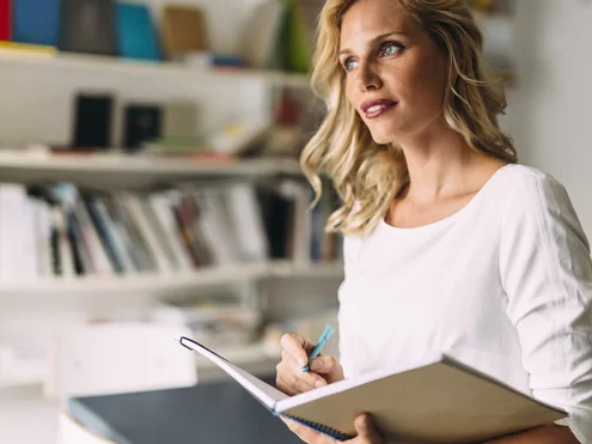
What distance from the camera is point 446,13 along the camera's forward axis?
56.8 inches

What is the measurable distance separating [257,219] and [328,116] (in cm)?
178

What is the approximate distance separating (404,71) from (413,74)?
0.6 inches

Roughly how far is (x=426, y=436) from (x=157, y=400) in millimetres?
957

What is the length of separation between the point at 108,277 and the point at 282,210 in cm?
79

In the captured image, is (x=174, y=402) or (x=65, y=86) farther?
(x=65, y=86)

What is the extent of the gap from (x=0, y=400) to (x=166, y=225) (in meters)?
0.91

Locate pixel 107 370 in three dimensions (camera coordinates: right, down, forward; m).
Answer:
(-0.58, 0.45, 2.60)

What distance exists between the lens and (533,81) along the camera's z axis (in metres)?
4.01

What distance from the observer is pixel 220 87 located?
360cm

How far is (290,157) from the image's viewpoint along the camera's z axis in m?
3.50

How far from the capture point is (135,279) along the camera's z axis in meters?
3.17

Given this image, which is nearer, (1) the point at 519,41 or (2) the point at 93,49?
(2) the point at 93,49

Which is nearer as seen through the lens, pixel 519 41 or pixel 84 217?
pixel 84 217

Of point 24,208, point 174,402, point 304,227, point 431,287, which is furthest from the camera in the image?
point 304,227

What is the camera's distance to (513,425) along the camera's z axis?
1.11m

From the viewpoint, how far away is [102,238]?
3.15 metres

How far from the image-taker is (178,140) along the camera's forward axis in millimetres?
3373

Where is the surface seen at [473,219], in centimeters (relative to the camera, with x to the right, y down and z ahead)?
(28, 0, 132)

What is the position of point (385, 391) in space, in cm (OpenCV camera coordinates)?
(11, 20, 103)

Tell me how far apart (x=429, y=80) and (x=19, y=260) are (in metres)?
1.99

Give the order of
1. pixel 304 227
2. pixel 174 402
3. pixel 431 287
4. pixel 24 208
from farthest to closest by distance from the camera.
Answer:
pixel 304 227, pixel 24 208, pixel 174 402, pixel 431 287

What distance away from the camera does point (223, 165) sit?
3293 mm
